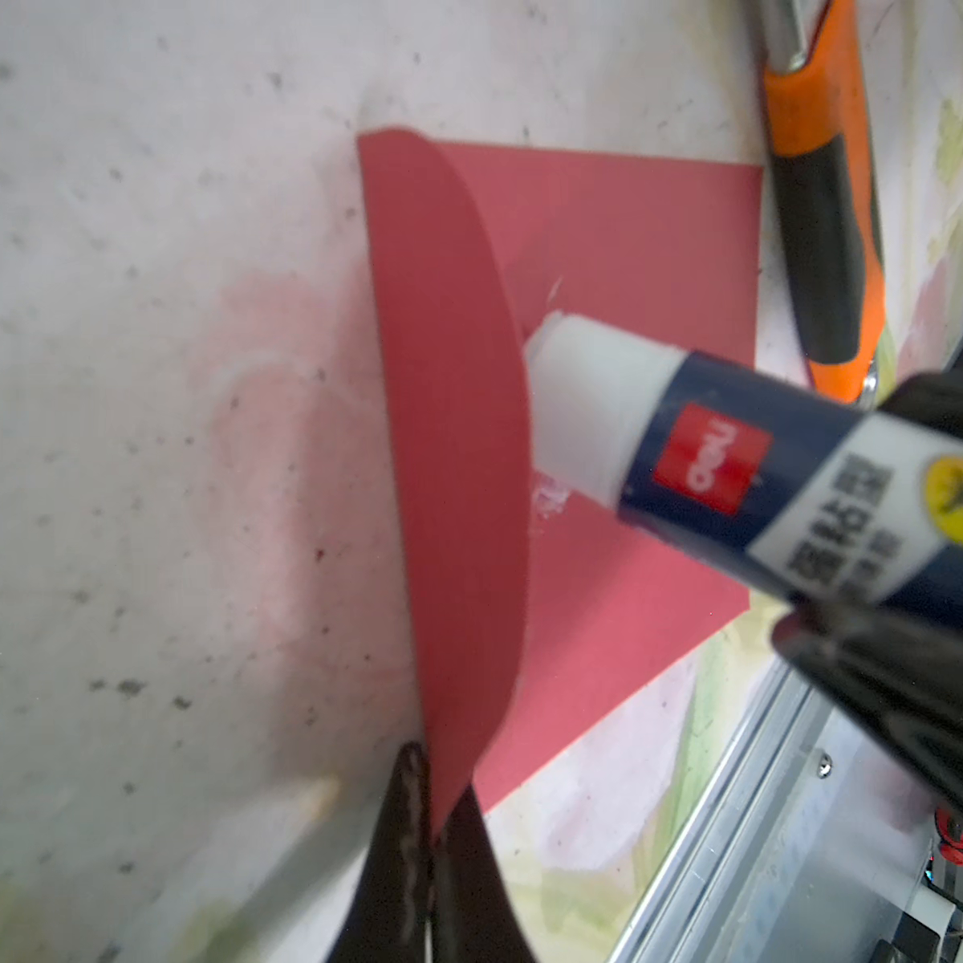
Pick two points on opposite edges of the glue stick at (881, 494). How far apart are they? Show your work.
True size: about 2.0 cm
Opposite edges: (847, 601), (905, 421)
Size in the image = sqrt((905 - 847)^2 + (601 - 421)^2) = 189 px
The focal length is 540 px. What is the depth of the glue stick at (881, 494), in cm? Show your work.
Depth = focal length * true size / size in the image = 540 * 2.0 / 189 = 5.7 cm
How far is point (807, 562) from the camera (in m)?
0.06
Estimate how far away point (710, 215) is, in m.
0.12
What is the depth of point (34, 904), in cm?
6.5
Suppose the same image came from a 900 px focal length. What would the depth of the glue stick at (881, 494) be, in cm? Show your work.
Depth = focal length * true size / size in the image = 900 * 2.0 / 189 = 9.5 cm
